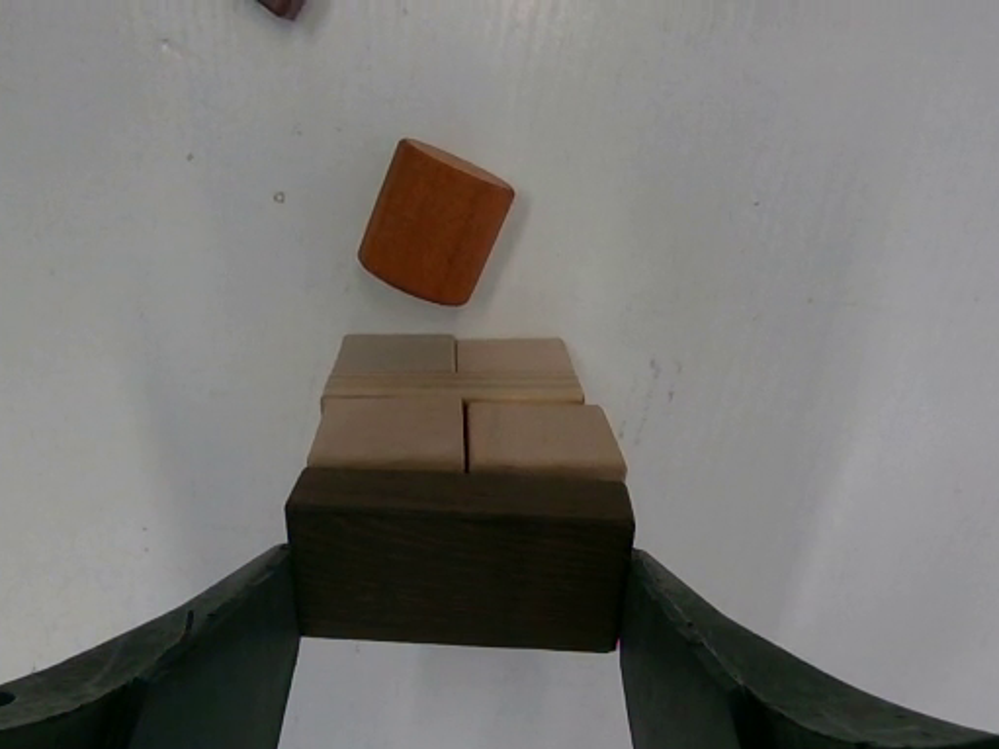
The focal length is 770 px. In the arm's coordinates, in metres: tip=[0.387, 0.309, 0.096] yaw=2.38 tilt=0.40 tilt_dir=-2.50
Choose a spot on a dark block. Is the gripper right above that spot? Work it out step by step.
Dark block: pixel (513, 562)
Spot straight below the gripper: (459, 560)
Error right in the picture ≈ 0.009 m
Error up in the picture ≈ 0.006 m
Picture right, in the arm's axes = (cos(yaw), sin(yaw)) = (cos(2.38), sin(2.38)) = (-0.724, 0.690)
Picture up, in the arm's axes = (-sin(yaw), cos(yaw)) = (-0.690, -0.724)
Move = error right × picture right + error up × picture up = 0.009 × (-0.724, 0.690) + 0.006 × (-0.690, -0.724) = (-0.011, 0.002) m
New position = tip + move = (0.387, 0.309) + (-0.011, 0.002) = (0.376, 0.311) m
Length of the move = √((-0.011)² + 0.002²) = 0.011 m
Lined up (within 0.02 m)? 0.011 < 0.02, so yes
